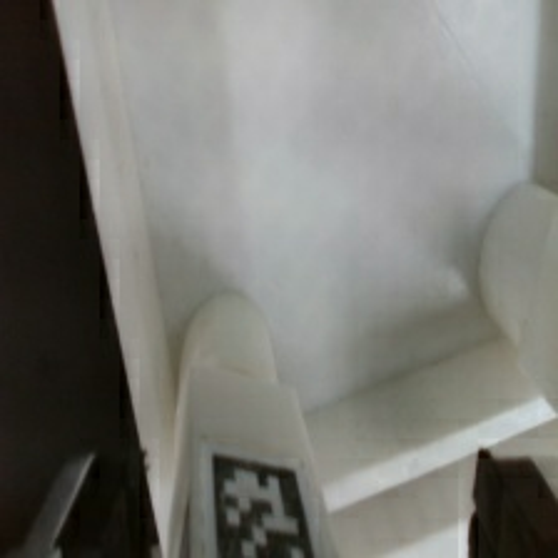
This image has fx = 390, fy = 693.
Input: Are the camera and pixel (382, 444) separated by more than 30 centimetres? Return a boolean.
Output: false
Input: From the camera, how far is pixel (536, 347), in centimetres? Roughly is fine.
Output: 13 centimetres
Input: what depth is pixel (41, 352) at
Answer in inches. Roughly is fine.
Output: 5 inches
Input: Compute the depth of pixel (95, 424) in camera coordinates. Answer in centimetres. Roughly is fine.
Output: 15 centimetres
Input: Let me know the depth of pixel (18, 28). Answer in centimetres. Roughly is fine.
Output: 12 centimetres
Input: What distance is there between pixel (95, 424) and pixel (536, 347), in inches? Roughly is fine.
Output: 6 inches
